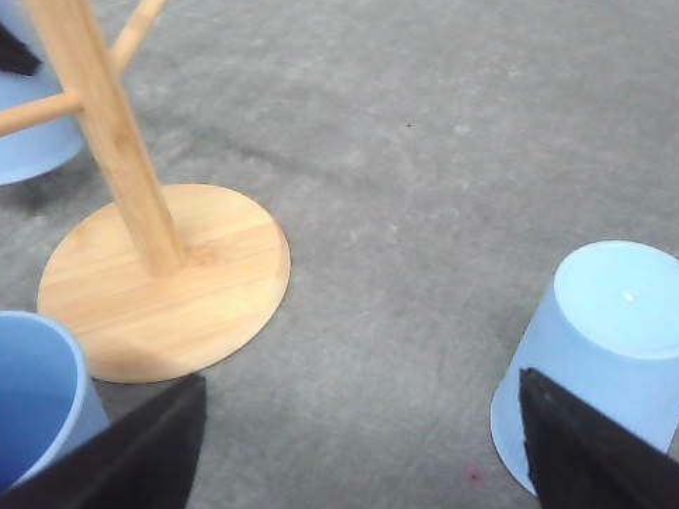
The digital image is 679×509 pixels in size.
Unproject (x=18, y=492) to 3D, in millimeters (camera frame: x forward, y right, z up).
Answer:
(83, -40, -30)

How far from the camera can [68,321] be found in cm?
37.4

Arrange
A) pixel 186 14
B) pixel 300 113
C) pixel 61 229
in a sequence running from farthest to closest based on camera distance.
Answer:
1. pixel 186 14
2. pixel 300 113
3. pixel 61 229

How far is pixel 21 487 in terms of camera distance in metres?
0.085

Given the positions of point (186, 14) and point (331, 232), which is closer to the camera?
point (331, 232)

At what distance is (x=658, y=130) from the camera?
475 mm

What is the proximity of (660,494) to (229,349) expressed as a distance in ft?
0.985

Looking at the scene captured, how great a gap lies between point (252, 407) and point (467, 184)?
21.6cm

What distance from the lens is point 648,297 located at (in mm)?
241

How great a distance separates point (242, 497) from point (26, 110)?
20.0 centimetres

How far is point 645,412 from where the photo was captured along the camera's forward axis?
9.59 inches

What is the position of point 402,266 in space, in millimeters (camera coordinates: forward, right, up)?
(400, 40, -8)

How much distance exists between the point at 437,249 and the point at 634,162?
6.63 inches

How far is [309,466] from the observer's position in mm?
318

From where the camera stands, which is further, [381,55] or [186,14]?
[186,14]

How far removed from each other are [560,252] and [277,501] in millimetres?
227

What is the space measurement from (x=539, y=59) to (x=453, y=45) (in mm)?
77

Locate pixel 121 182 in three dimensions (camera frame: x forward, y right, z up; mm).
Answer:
(330, -112, 37)

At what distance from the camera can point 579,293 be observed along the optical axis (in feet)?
0.805

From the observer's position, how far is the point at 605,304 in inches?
9.48

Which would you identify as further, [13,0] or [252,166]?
[252,166]

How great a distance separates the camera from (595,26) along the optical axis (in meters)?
0.579

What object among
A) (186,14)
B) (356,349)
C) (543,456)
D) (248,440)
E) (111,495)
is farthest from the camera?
(186,14)
